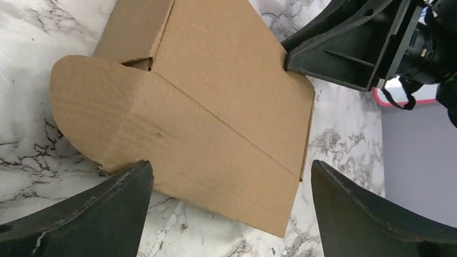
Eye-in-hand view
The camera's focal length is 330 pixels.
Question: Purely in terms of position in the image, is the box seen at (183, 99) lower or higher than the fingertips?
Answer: higher

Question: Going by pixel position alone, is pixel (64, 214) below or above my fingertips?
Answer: below

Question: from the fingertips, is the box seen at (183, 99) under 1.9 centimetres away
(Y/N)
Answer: N

